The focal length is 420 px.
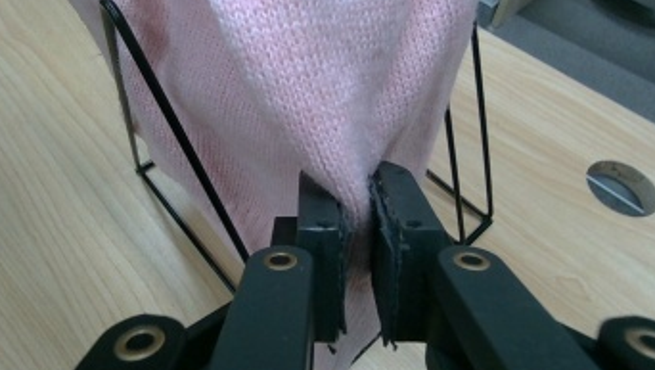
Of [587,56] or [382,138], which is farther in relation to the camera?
[587,56]

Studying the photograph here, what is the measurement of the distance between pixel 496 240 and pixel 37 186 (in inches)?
12.36

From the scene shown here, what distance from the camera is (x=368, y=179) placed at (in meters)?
0.099

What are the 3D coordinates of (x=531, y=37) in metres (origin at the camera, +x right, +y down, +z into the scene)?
(0.675, -0.489, 1.369)

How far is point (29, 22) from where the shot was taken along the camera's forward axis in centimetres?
38.1

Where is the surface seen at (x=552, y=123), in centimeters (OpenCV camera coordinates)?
(18.3, -5.0, 34.0)

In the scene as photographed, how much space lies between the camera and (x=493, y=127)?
0.335m

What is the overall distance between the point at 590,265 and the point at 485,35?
238 millimetres

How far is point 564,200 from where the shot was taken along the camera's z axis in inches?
11.73

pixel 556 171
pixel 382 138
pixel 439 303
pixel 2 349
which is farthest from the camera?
pixel 556 171

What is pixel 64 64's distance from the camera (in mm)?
350

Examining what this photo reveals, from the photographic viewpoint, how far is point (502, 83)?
0.365m

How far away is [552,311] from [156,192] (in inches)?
10.30

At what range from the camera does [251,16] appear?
0.265ft

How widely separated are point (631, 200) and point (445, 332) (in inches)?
12.33

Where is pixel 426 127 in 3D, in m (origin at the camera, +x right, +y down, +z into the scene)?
(0.030, -0.018, 0.127)

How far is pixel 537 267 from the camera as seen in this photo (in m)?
0.268

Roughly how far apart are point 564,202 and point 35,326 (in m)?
0.344

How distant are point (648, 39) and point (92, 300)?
5.723 feet

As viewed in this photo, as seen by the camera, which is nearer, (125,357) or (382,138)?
(125,357)

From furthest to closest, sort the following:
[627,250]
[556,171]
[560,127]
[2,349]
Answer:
[560,127], [556,171], [627,250], [2,349]

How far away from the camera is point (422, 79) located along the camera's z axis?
0.101 m

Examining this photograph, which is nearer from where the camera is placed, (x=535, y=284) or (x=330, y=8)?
(x=330, y=8)
